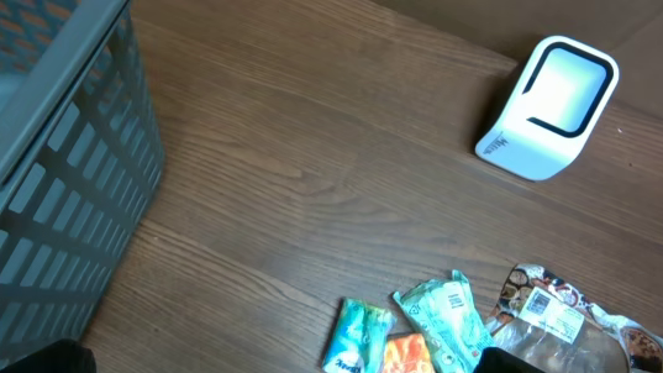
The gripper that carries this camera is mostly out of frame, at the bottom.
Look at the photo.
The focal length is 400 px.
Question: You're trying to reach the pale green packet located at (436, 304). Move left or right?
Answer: right

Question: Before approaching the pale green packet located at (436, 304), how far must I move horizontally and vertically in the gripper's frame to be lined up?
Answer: 15.7 cm to the right, 17.8 cm down

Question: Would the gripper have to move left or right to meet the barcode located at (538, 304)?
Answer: right

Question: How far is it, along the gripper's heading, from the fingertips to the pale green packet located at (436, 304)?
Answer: ~25.6 cm

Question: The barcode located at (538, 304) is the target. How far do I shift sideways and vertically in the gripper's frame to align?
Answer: 26.2 cm to the right, 17.8 cm down

